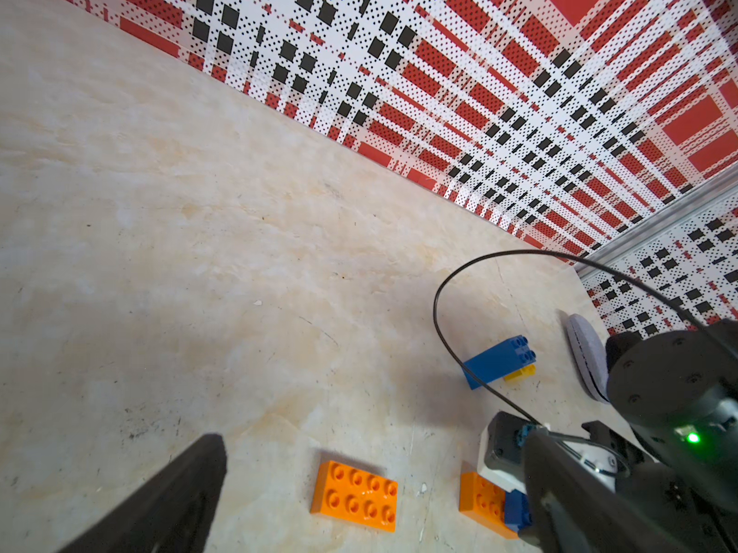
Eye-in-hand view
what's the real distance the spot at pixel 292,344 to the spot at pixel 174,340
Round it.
9 centimetres
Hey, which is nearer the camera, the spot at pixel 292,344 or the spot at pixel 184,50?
The spot at pixel 292,344
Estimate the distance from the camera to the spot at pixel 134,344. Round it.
23 centimetres
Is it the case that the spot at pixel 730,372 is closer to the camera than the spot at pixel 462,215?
Yes
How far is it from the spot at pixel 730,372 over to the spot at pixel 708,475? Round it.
5 centimetres
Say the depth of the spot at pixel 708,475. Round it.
15 centimetres
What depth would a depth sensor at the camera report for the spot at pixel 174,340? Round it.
24 centimetres
